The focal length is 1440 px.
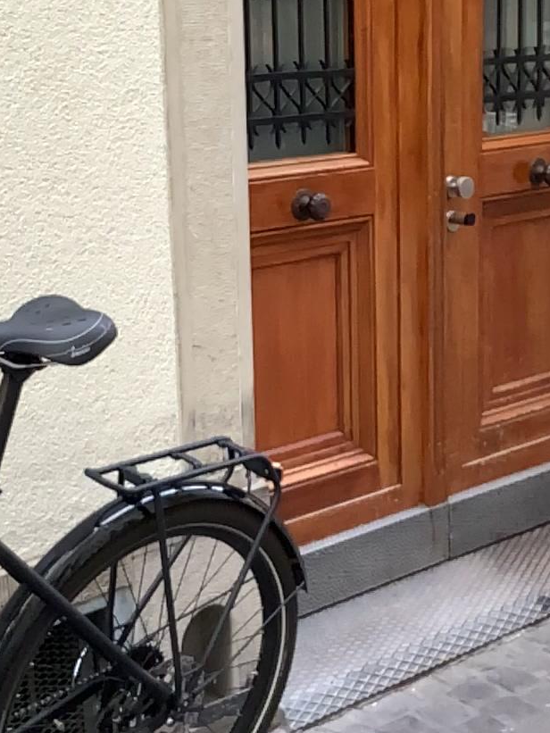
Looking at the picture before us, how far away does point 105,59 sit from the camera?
2.46 meters

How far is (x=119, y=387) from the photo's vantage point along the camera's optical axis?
8.55ft

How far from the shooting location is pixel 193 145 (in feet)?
8.62

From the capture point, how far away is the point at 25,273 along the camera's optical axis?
2.43m

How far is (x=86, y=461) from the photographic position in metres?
2.57

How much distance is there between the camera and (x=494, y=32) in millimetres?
3596

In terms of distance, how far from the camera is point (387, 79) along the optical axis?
10.9 ft

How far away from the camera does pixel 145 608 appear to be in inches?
102

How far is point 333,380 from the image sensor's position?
11.3 ft

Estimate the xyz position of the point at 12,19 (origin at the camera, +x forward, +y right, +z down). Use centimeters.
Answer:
(233, -43, -57)
